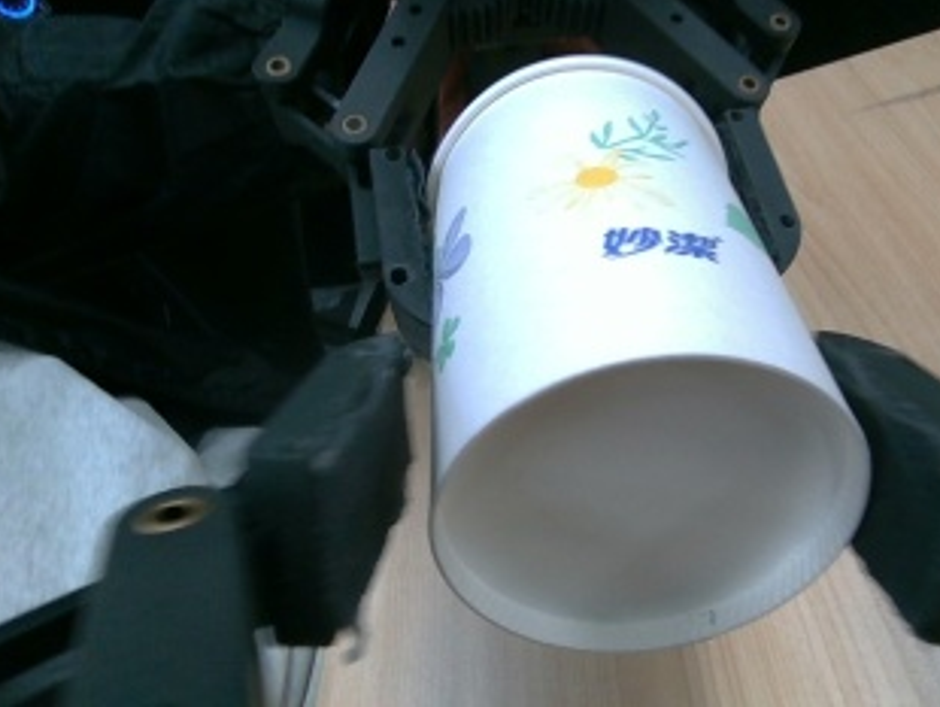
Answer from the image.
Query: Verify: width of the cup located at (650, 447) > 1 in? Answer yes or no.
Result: Yes.
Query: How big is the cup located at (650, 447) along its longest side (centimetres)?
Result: Somewhere around 8.6 cm.
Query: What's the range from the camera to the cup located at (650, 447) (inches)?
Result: 2.8 in or so.
